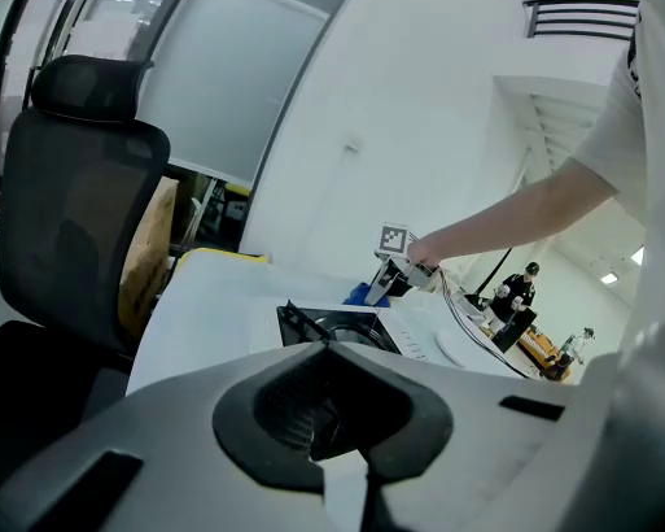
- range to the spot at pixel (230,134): 0.949 m
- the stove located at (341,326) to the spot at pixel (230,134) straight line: 1.265 m
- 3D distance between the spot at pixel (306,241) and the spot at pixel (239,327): 0.865 m
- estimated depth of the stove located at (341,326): 0.321 m
